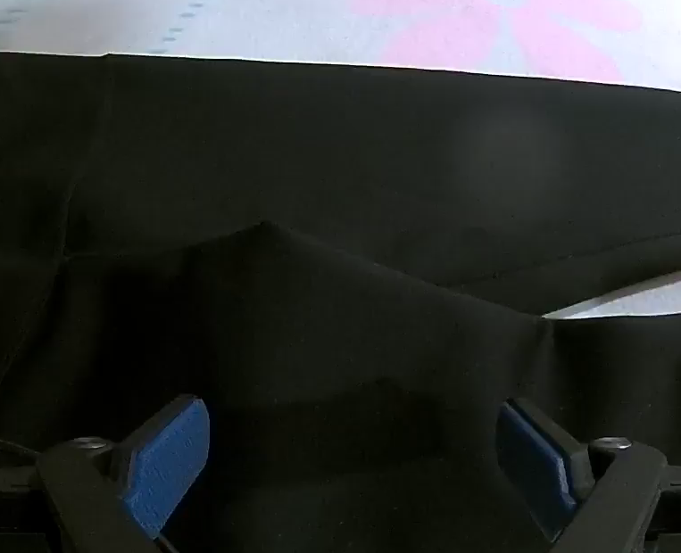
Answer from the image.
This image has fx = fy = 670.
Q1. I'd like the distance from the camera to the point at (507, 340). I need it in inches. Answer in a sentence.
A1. The z-distance from the camera to the point at (507, 340) is 9.6 in.

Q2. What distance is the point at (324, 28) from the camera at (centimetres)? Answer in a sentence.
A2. Looking through the camera, the point at (324, 28) is about 43.7 cm away.

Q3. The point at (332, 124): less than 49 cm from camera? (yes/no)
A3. Yes

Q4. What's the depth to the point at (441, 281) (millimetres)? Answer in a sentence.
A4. From the viewpoint of this photo, the point at (441, 281) is 278 mm away.

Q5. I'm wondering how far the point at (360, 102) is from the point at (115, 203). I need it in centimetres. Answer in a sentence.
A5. The vector from the point at (115, 203) to the point at (360, 102) has a length of 14.3 cm.

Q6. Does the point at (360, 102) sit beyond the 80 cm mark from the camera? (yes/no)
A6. No

